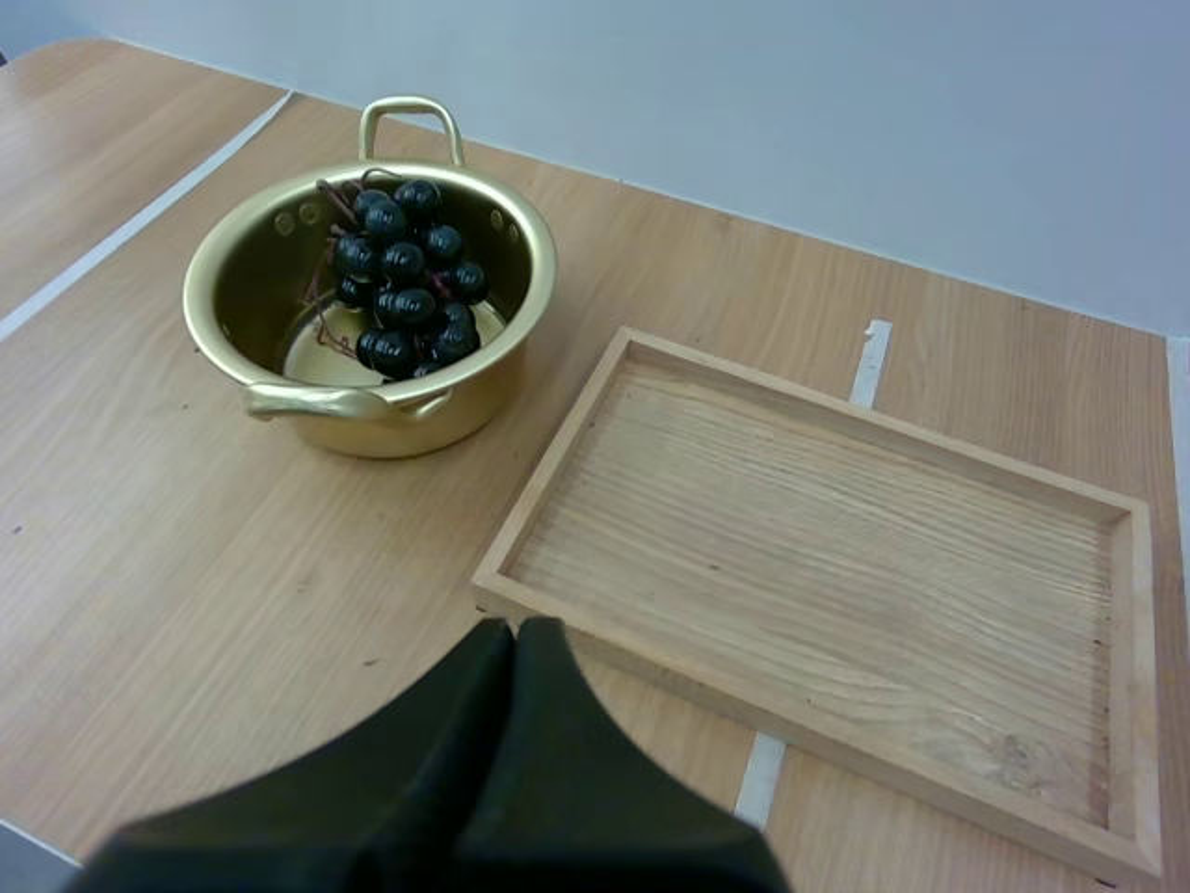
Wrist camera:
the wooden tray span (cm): 25.9
